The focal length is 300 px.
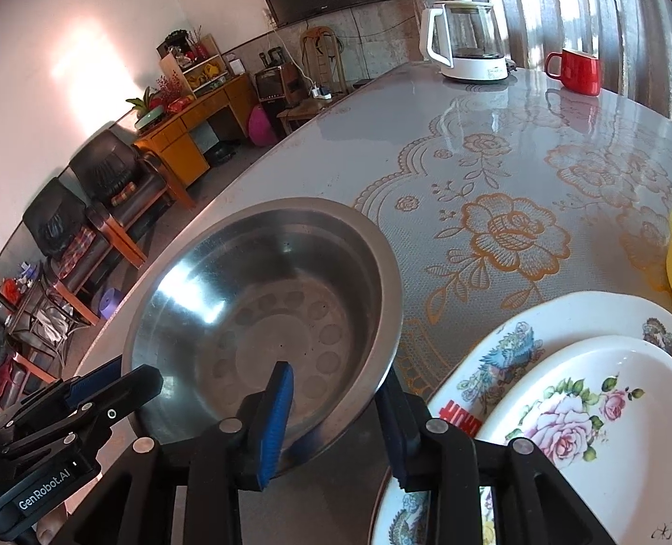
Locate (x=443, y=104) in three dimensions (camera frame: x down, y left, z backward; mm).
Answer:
(-254, -161, -370)

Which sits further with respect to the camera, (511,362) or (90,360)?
(90,360)

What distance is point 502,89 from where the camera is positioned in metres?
0.376

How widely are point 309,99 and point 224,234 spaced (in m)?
2.211

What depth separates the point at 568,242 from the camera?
0.560ft

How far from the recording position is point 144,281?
295 millimetres

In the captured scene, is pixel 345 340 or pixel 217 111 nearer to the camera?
pixel 345 340

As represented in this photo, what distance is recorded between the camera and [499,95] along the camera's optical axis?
0.360 m

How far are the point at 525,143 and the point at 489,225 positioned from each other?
0.526 feet

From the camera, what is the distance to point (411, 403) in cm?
8.7

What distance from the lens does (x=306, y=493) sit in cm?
12.3

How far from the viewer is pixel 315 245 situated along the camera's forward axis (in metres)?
0.178

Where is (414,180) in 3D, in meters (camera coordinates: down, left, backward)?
(-0.087, -0.073, -0.261)

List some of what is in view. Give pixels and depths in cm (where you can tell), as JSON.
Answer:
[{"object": "large patterned plate", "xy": [498, 354], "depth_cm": 10.6}, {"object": "smaller floral plate", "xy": [594, 431]}, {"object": "red mug", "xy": [577, 72]}, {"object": "large steel bowl", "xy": [263, 311], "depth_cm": 18.7}, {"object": "white-based glass kettle", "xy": [472, 43]}]

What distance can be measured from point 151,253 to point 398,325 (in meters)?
2.526

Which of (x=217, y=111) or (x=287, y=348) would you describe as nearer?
(x=287, y=348)

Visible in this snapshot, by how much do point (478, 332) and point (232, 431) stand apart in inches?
5.51

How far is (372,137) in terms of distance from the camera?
13.53 inches
